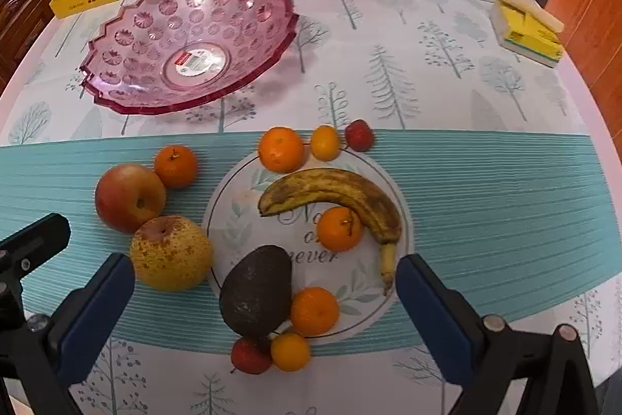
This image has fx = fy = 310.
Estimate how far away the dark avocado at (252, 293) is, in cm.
24.2
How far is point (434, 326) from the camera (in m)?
0.08
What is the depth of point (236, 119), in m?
0.35
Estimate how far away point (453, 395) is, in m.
0.19
